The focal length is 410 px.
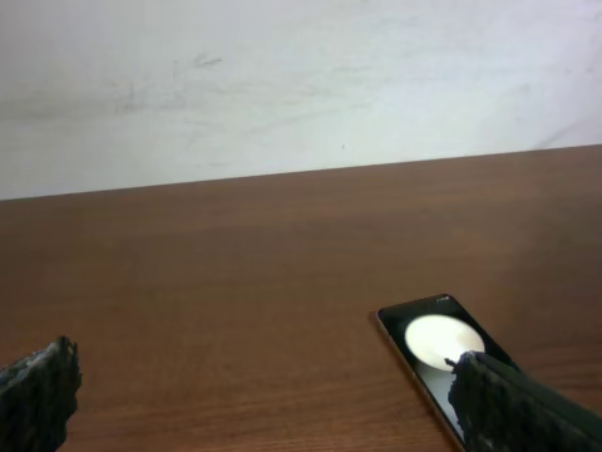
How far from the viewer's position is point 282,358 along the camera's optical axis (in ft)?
1.04

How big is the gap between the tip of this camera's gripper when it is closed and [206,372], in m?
0.23

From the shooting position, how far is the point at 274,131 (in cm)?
59.7

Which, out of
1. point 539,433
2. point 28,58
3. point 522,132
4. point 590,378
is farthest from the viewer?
point 522,132

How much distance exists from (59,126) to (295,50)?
34.8 centimetres

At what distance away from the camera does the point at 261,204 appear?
54.6 cm

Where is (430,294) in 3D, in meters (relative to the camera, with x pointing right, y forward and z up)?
(0.117, 0.376, -0.062)

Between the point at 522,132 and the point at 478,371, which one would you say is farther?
the point at 522,132

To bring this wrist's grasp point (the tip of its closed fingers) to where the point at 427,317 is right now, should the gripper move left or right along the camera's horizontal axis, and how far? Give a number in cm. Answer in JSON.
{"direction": "right", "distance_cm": 11.0}

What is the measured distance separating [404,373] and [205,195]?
1.248ft

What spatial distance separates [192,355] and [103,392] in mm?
69

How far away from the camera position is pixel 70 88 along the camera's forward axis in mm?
533

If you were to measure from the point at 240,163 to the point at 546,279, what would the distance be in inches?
16.41

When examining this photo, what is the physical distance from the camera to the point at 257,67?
1.808ft

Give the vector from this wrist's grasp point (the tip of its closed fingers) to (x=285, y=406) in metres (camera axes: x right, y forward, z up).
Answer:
(-0.004, 0.185, -0.090)

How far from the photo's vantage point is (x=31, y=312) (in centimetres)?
37.1

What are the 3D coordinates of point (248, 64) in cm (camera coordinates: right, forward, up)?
(-7.1, 54.8, 21.8)

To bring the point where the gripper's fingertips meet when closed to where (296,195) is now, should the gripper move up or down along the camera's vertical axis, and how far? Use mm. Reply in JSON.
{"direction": "up", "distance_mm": 76}

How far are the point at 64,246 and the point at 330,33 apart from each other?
1.425ft

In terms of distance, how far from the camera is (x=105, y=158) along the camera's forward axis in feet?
1.92

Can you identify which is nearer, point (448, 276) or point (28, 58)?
point (448, 276)

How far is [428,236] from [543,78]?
1.115ft

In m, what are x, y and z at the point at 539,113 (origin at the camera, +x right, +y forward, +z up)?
(0.359, 0.634, 0.169)

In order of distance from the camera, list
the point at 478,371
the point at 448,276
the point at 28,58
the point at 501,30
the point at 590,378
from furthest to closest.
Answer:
the point at 501,30 > the point at 28,58 > the point at 448,276 > the point at 590,378 > the point at 478,371

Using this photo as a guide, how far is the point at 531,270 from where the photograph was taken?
401 millimetres

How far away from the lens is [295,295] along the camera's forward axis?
380 millimetres
